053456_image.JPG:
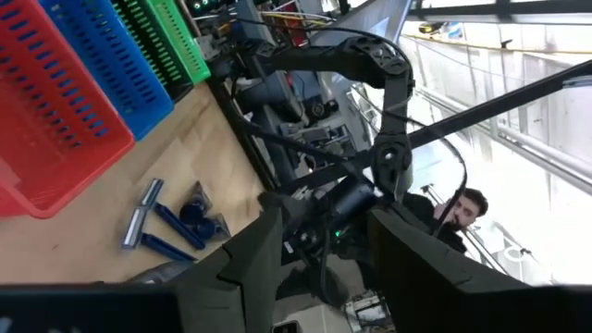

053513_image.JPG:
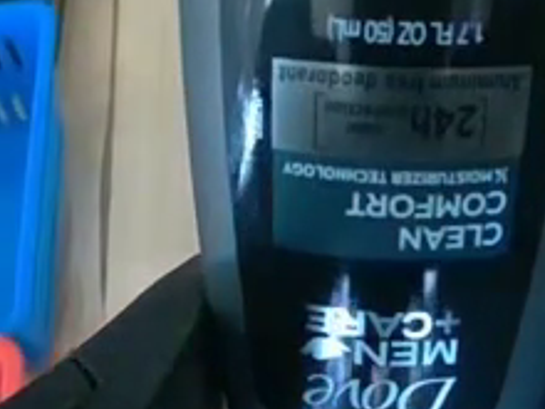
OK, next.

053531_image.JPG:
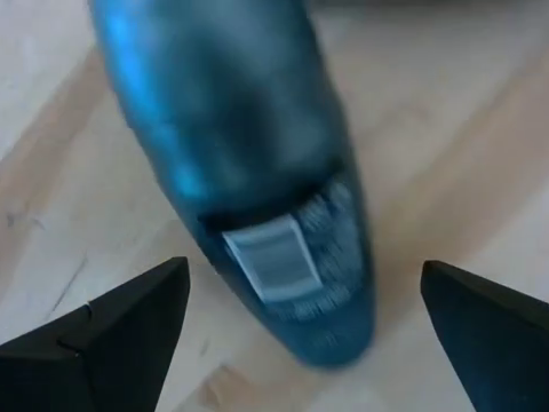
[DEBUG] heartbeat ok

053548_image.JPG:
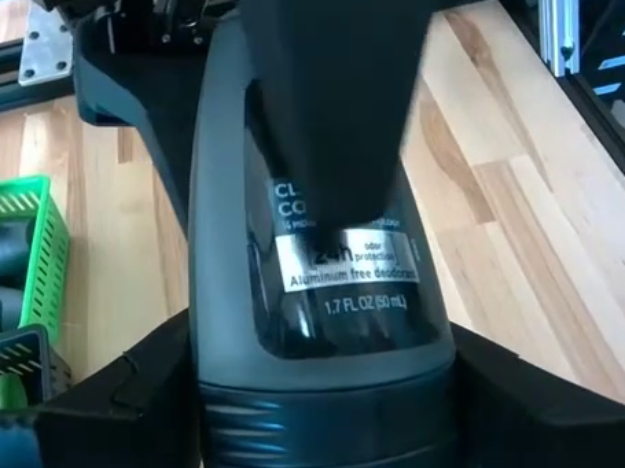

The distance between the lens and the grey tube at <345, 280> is 0.07 meters.
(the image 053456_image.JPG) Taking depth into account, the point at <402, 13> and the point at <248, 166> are 1.12 meters apart.
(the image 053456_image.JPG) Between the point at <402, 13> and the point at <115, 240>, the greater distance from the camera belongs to the point at <402, 13>.
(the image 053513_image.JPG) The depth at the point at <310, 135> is 0.07 meters.
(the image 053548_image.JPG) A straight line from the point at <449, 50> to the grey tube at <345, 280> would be 0.39 meters long.
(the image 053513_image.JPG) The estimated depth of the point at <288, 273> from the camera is 0.08 meters.
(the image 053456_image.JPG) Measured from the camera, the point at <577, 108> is 2.98 meters away.
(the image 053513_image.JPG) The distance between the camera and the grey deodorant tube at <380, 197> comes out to 0.08 meters.
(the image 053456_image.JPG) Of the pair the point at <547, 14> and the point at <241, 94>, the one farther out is the point at <547, 14>.
